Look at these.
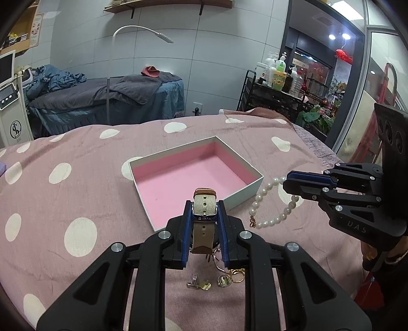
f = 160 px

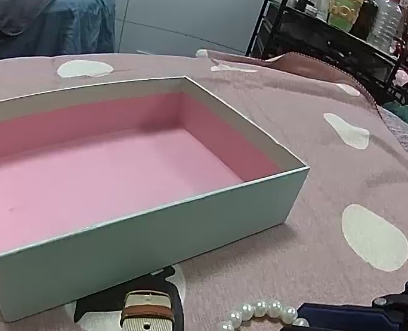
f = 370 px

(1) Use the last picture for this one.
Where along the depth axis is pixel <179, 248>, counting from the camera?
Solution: Maybe 196 millimeters.
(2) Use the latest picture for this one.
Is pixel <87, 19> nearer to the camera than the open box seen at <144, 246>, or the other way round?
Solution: The open box seen at <144, 246>.
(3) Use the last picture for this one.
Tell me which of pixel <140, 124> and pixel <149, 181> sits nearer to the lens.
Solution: That would be pixel <149, 181>.
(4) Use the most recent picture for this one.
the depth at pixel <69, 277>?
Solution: Looks like 155 millimeters.
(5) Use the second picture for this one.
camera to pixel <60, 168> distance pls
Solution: The depth is 255 millimeters.
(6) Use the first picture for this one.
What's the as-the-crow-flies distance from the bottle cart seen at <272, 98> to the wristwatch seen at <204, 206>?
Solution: Somewhere around 924 millimeters.
